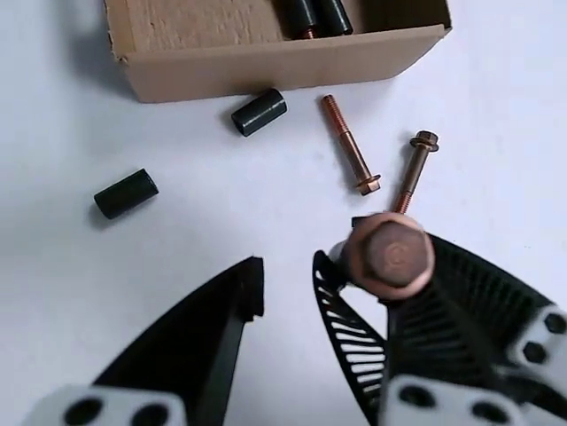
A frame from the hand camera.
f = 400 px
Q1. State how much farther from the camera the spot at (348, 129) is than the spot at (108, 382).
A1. 0.183 m.

